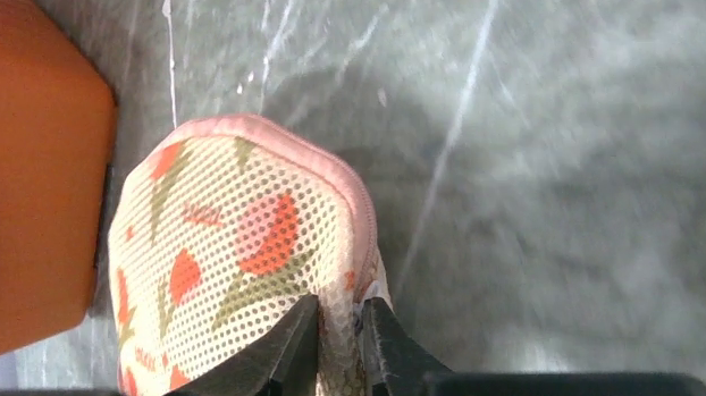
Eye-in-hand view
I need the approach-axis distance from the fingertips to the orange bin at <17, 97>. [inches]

approx. 6.3 in

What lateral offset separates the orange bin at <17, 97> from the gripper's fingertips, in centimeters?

left 19.1 cm

